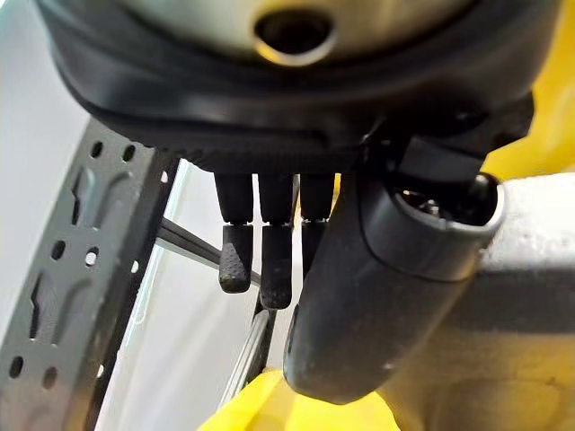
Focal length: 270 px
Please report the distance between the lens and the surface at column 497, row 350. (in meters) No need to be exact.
0.07 meters.
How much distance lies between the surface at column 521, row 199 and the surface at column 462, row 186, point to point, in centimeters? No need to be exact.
2 centimeters.
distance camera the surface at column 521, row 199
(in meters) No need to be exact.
0.07 meters.
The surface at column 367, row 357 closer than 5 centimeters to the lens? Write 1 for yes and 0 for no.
0
